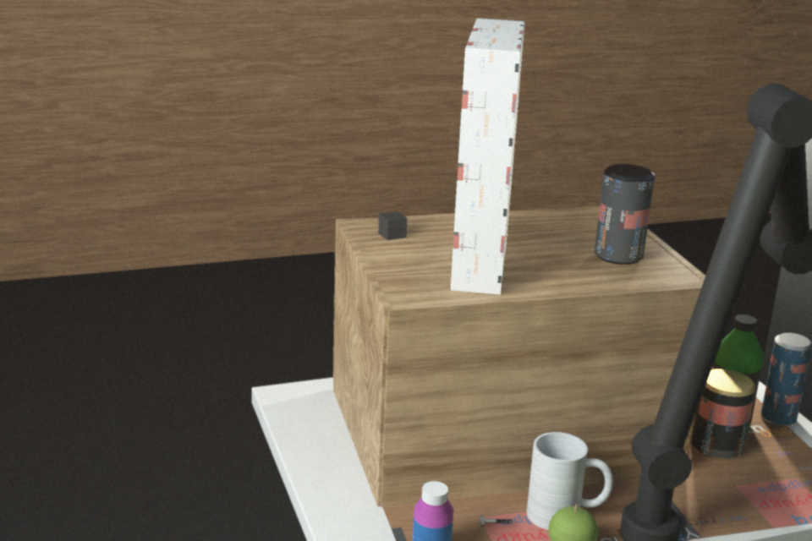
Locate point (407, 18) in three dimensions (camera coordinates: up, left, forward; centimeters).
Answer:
(81.3, -0.4, 352.8)

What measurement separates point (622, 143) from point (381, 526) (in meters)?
2.83

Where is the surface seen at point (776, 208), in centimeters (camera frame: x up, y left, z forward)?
(7.2, -43.0, 127.1)

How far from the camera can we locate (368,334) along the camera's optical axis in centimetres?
140.1

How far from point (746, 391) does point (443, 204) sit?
2.39 metres

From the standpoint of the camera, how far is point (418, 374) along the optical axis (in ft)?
4.41

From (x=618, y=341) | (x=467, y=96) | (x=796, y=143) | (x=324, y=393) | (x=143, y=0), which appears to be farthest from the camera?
(x=143, y=0)

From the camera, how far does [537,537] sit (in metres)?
1.37

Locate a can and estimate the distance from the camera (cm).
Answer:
(786, 379), 160.4 cm

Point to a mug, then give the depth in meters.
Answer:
[561,477], 1.348 meters

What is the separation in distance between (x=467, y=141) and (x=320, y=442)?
0.51 m

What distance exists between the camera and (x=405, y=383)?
52.92 inches

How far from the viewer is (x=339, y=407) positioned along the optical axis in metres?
1.64

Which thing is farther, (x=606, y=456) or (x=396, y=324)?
(x=606, y=456)

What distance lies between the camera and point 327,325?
127.82 inches

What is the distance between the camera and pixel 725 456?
1539 millimetres

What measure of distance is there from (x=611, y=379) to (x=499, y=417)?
0.15 meters

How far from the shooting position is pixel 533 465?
137.3 cm

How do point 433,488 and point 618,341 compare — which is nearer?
point 433,488
